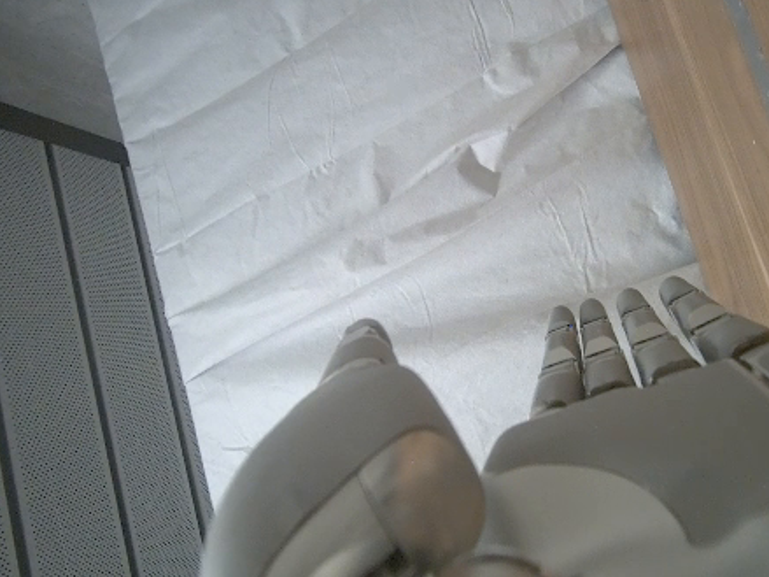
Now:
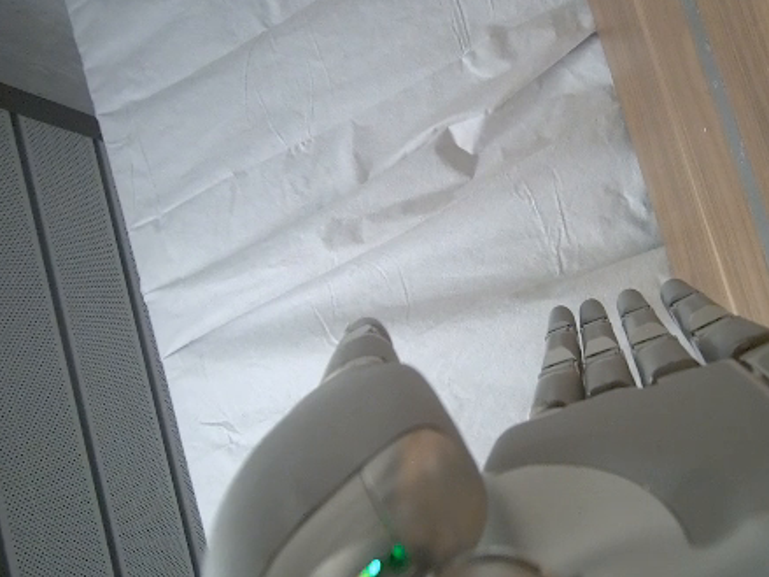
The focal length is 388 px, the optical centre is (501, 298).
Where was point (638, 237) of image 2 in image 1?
[669, 253]
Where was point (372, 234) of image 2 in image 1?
[394, 255]
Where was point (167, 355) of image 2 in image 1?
[190, 379]
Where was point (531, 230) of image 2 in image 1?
[557, 248]
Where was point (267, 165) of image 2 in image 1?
[289, 188]
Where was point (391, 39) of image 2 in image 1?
[412, 59]
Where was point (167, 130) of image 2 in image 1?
[192, 156]
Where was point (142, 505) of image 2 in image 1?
[164, 527]
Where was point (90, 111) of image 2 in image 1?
[119, 139]
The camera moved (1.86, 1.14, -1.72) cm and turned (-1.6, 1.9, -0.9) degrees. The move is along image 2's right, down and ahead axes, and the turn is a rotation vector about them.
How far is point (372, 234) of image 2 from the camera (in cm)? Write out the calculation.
Same point in image 1: (394, 255)
Lens distortion: small
Corrected for the turn = (394, 255) rotated by (1.6, -1.9, 0.9) degrees = (380, 242)
Parallax in x = 380 - 372 = 8 px, too small to triangulate
Estimated depth ≈ 58.9 cm
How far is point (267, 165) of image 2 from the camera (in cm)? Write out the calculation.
Same point in image 1: (289, 188)
Lens distortion: small, but non-square pixels can throw off triangulation
Estimated depth ≈ 65.0 cm
